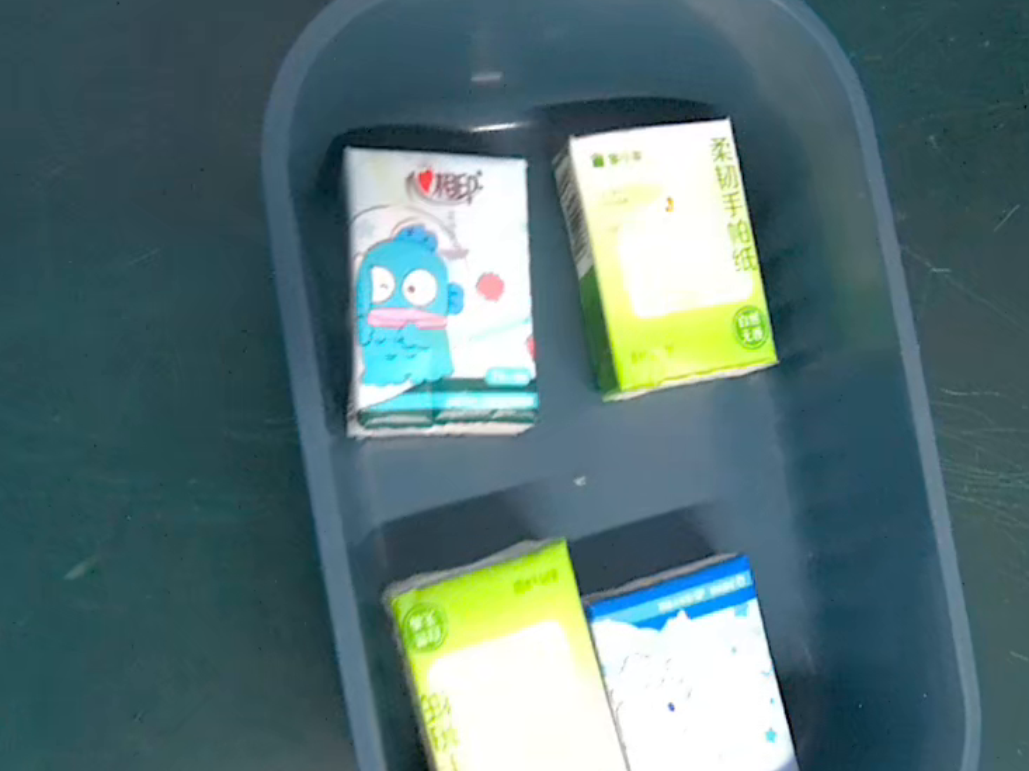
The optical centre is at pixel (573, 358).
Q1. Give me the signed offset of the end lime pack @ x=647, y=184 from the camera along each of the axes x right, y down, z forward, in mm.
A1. [26, -69, 282]

